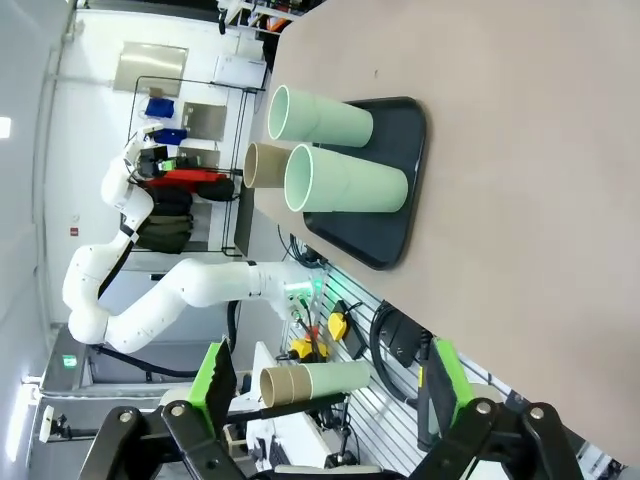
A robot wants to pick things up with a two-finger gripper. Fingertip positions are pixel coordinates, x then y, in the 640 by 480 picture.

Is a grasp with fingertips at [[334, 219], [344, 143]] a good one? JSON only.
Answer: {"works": false, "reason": "slips"}

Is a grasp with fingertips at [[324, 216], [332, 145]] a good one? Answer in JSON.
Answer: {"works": true}

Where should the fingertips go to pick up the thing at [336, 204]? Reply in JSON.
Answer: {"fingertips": [[325, 216], [333, 145]]}

